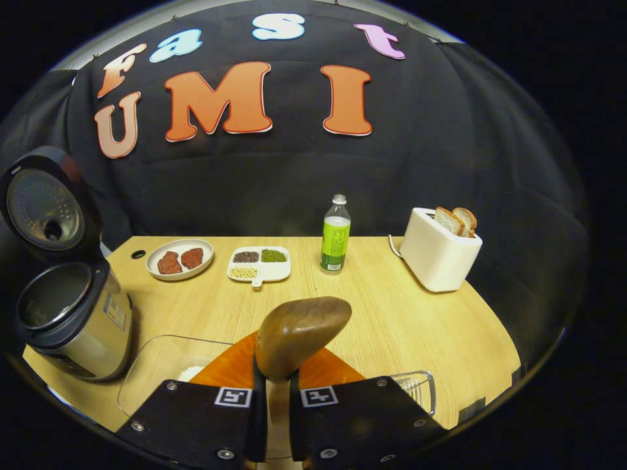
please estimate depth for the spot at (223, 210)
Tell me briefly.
Estimated at 68.2 cm.
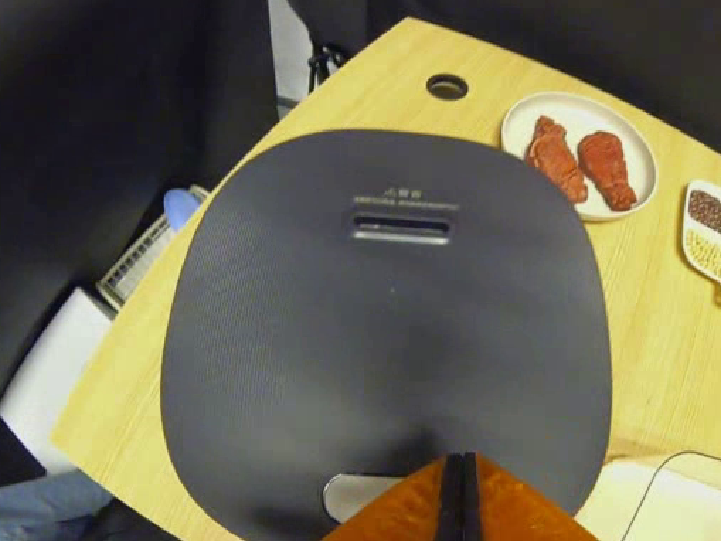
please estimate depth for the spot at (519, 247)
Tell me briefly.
Estimated at 22.8 cm.
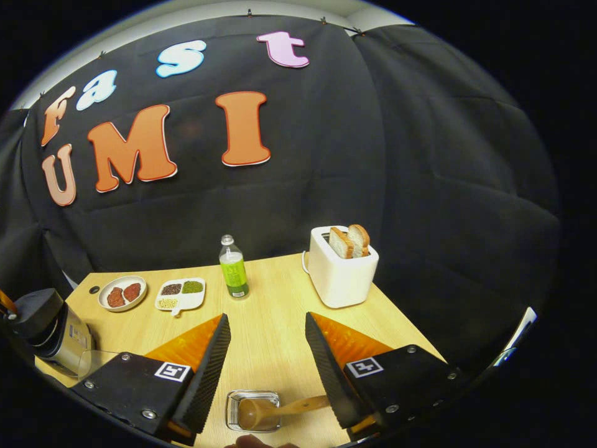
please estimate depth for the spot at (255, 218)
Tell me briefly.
Estimated at 71.4 cm.
